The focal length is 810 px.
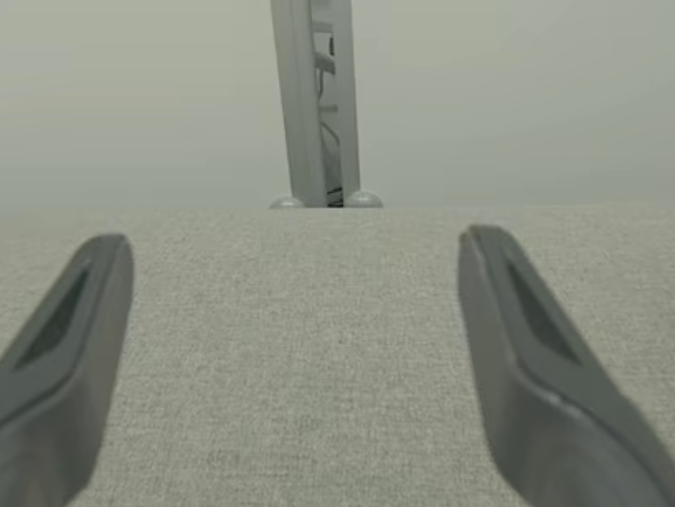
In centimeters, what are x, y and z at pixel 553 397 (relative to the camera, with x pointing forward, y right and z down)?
(8.2, 2.1, 1.4)

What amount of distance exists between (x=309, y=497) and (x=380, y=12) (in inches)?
20.15

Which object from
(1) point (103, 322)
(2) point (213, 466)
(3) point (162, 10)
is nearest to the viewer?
(1) point (103, 322)

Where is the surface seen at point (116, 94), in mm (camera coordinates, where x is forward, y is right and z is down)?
(739, -207, -148)

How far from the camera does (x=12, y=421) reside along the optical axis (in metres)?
0.077

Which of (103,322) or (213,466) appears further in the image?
(213,466)

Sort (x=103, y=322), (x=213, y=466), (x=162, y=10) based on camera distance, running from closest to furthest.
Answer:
1. (x=103, y=322)
2. (x=213, y=466)
3. (x=162, y=10)

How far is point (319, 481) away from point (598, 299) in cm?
16.2

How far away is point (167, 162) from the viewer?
76.6 centimetres

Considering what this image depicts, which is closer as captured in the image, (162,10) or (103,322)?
(103,322)

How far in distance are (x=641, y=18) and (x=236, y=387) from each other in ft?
1.710

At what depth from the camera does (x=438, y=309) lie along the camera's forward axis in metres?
0.367

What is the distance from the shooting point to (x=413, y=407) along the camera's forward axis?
1.008 feet

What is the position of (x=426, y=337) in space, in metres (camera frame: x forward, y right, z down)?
(0.347, 0.036, 0.034)

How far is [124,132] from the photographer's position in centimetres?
75.6

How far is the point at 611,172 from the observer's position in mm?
742

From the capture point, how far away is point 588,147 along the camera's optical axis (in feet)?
2.405

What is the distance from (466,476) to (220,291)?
0.524 ft

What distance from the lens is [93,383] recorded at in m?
0.087

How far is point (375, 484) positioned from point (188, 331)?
0.393ft

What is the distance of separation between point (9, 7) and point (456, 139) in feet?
1.389

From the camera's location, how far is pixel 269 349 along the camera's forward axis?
0.343 metres
